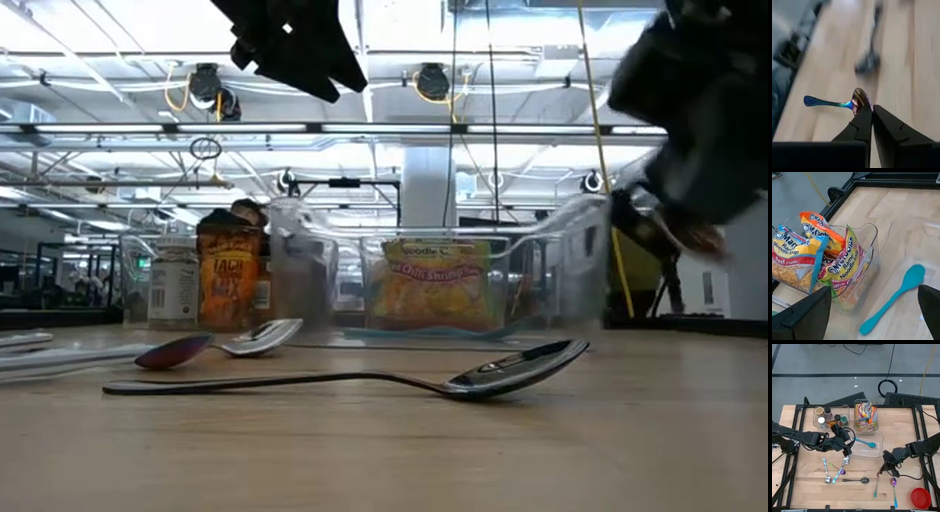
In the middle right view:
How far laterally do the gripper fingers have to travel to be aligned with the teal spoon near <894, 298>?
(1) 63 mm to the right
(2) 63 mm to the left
(1)
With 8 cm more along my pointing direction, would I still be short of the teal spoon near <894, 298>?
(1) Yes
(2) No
(1)
